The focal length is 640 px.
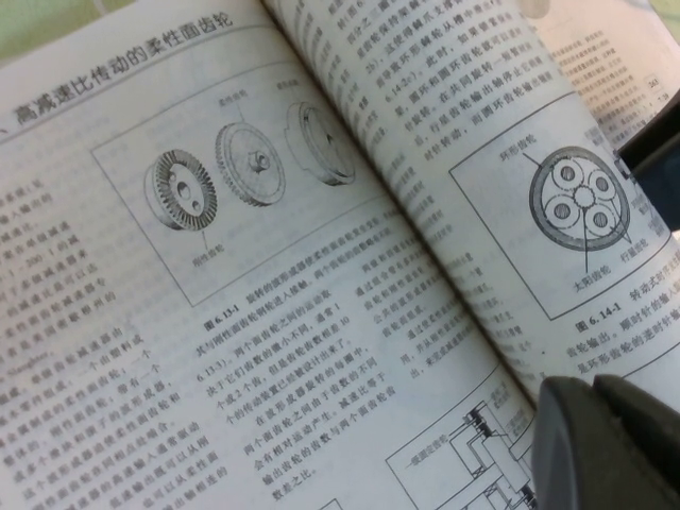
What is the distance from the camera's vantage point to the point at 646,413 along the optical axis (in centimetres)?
9.4

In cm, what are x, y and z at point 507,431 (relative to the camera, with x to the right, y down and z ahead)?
(5.8, 5.8, 22.0)

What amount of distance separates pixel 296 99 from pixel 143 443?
0.132 metres

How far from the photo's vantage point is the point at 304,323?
0.214m

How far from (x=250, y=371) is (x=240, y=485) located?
0.034m

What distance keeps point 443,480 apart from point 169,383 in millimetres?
93

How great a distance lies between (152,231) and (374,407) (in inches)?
3.68

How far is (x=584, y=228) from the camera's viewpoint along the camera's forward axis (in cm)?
18.4

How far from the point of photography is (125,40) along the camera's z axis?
0.229 meters

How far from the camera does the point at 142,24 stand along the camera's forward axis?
23.3 centimetres

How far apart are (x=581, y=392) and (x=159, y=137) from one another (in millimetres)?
170

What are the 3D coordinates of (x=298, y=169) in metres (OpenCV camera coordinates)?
(-0.014, -0.034, 0.232)

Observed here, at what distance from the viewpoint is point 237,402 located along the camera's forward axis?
20.3cm

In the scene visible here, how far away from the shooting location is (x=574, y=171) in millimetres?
185

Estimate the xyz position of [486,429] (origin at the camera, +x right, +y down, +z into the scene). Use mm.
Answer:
(51, 56, 218)

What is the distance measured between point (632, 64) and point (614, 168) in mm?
171

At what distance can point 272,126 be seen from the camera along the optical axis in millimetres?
234

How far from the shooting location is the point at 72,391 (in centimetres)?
19.1
